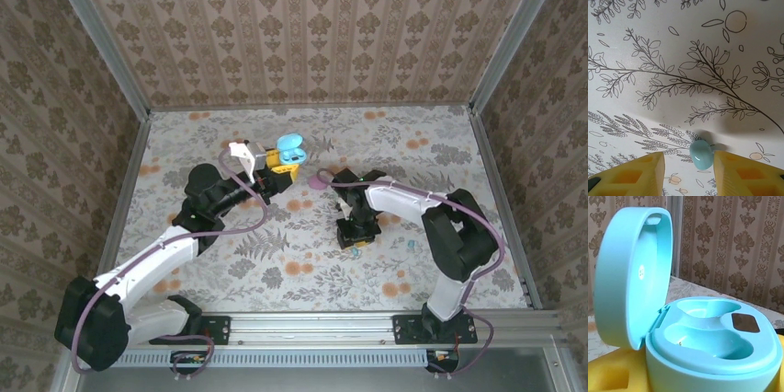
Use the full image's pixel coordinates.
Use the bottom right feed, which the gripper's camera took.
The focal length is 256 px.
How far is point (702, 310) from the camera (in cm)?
10.4
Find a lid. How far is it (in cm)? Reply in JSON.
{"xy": [630, 277], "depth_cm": 5.7}
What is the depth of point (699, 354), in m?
0.06
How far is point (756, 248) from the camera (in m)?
0.77
